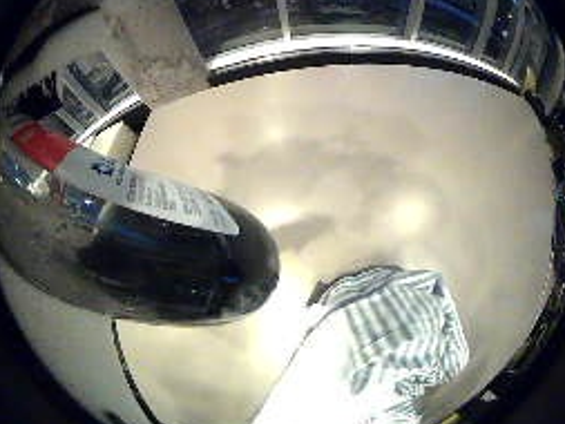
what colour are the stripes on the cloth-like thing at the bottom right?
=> grey and white
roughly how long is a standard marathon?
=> about 42 km
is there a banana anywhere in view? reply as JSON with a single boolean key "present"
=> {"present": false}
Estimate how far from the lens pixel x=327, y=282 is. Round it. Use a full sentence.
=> Seen from the camera, pixel x=327, y=282 lies at a depth of 8 inches.
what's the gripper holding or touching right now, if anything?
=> nothing that can be seen
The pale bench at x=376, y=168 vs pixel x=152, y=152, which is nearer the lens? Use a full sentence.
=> When the pale bench at x=376, y=168 and pixel x=152, y=152 are compared by distance to the camera, the closer is the pale bench at x=376, y=168.
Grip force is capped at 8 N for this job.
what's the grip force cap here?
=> 8 N
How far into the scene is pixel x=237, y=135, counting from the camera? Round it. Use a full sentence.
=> Pixel x=237, y=135 has a depth from the camera of 11 inches.
